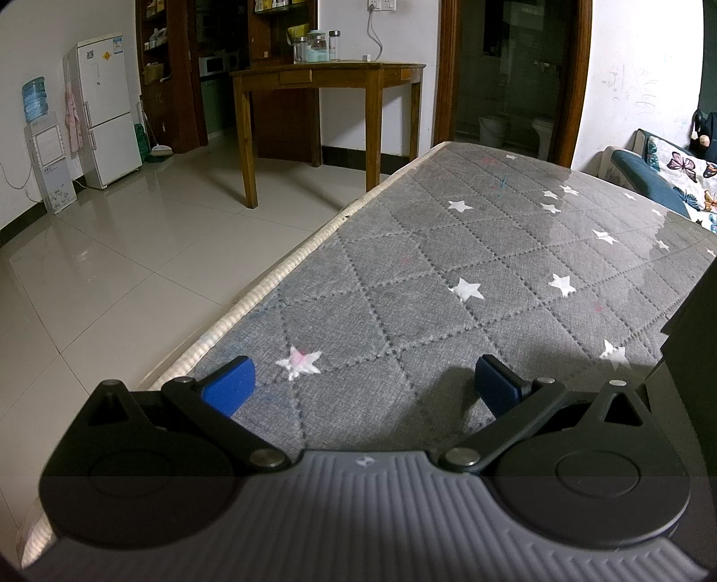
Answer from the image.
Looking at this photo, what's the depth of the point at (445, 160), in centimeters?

39.7 cm

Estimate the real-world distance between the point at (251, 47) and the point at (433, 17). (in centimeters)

136.5 cm

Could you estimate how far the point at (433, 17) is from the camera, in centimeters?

143.3 cm

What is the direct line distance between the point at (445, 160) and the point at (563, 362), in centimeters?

31.3 cm

